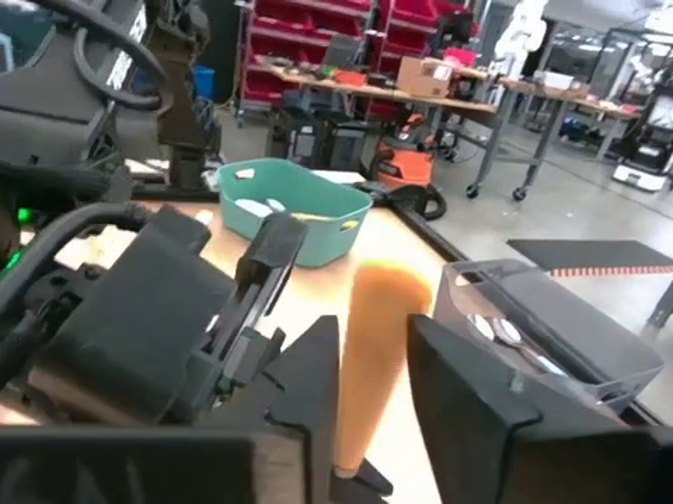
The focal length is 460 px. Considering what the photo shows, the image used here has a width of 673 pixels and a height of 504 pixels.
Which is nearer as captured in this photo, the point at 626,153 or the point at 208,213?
the point at 208,213

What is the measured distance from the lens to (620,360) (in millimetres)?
457

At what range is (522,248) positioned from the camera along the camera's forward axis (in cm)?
311.9

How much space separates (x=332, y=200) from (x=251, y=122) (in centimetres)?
390.0

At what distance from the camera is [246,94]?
4077 millimetres

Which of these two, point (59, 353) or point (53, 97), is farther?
point (53, 97)

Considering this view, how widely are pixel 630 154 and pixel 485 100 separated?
281.5cm

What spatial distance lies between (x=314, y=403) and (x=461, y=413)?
0.084 ft

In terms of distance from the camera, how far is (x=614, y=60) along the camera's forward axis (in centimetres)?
512.2

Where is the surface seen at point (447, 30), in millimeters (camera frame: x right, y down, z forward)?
(952, -1905, 3899)

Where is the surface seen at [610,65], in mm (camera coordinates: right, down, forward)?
(3086, -2111, 5140)

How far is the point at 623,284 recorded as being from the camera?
9.568 feet

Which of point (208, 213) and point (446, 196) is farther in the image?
point (446, 196)

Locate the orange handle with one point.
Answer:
[383,336]

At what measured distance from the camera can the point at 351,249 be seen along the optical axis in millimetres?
662

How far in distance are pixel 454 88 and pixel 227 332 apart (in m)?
3.794

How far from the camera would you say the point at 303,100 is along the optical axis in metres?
3.407

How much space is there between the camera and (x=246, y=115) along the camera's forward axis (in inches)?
165.93
